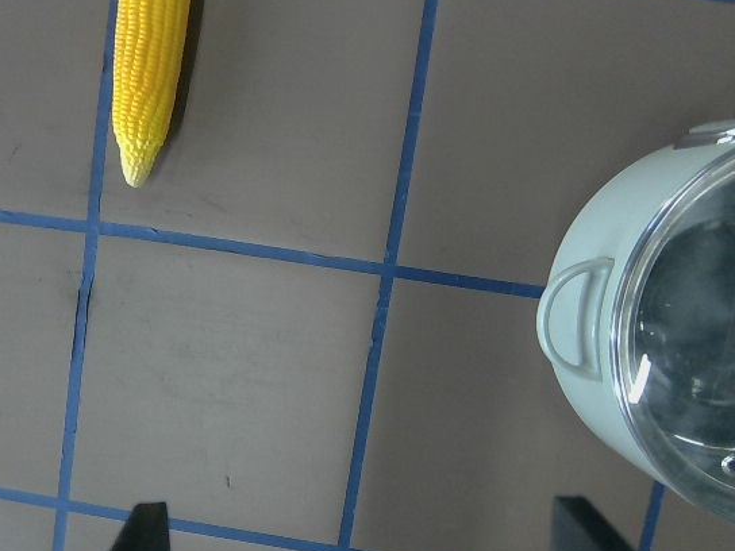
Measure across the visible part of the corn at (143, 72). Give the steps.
Physical span ≈ 4.8 cm
Edges: (112, 69), (179, 77)
Apparent span = √((179 − 112)² + (77 − 69)²) = 67 px
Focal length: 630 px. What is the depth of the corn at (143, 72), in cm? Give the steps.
Distance = focal length × physical span / apparent span = 630 × 4.8 / 67 = 45.1 cm
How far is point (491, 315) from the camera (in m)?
0.490
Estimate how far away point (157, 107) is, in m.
0.455
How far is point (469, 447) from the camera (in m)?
0.502
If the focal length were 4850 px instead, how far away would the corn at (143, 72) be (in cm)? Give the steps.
Distance = focal length × physical span / apparent span = 4850 × 4.8 / 67 = 347.5 cm
